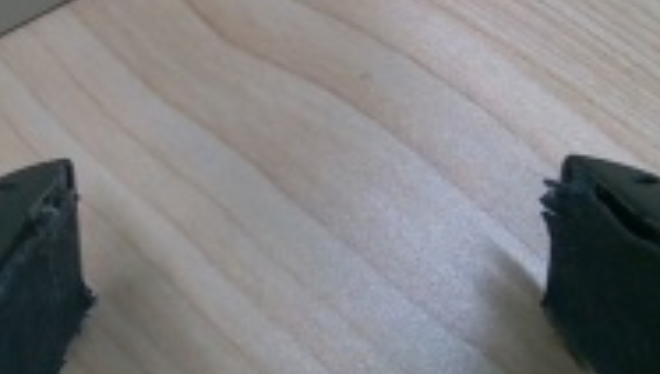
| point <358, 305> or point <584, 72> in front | Point <358, 305> |
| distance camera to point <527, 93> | 12.8 cm |
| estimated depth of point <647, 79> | 13.1 cm |
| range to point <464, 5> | 13.6 cm |
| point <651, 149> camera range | 12.4 cm |
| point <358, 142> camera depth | 12.1 cm |
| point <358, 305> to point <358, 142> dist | 2.6 cm |
